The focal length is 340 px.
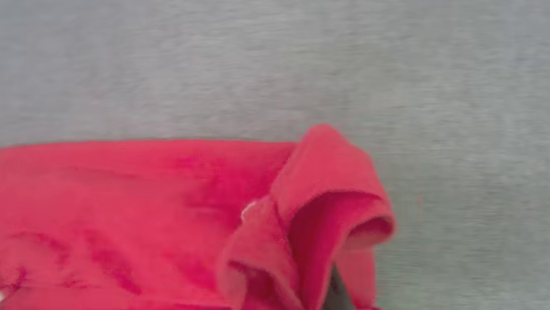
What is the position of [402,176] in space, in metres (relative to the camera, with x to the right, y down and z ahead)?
(0.063, 0.011, 0.162)

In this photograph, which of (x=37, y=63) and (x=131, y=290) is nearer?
(x=131, y=290)

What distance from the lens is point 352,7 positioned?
184 mm

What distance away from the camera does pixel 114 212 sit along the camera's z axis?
174 mm

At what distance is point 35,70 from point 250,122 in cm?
14.6

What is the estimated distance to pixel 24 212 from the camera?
183 millimetres

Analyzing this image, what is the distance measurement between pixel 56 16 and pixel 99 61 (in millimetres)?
50

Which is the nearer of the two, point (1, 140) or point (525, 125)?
point (525, 125)

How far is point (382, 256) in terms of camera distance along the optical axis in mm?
158

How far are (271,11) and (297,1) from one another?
15 mm

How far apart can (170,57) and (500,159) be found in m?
0.183

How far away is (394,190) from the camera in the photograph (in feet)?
0.529

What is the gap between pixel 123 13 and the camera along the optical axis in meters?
0.212

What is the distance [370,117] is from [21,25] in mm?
233

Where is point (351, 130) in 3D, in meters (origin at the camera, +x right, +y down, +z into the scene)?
(0.039, -0.012, 0.170)

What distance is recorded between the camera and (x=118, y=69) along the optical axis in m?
0.204

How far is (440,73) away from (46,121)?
0.741ft

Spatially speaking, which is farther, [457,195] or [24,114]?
[24,114]

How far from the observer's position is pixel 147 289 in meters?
0.167

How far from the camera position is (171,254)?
6.58 inches

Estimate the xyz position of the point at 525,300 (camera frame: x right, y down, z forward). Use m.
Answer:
(0.115, 0.067, 0.142)
